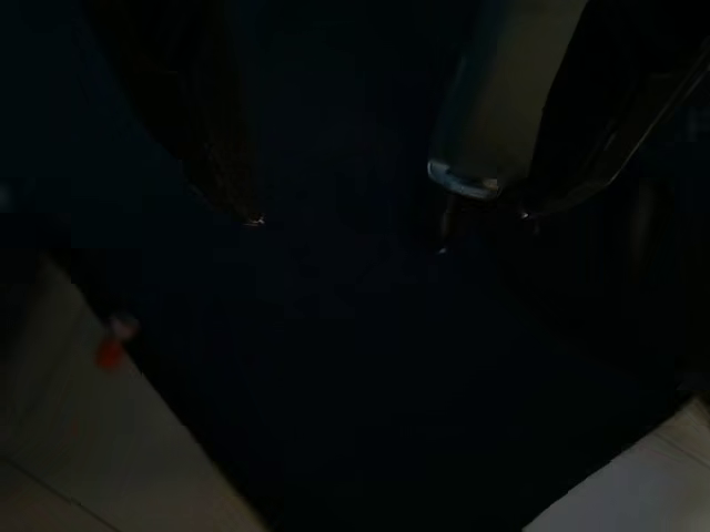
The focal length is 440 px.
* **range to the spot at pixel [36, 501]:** 79 cm
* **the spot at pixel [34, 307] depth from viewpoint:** 78 cm
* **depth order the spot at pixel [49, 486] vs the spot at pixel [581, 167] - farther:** the spot at pixel [49, 486]
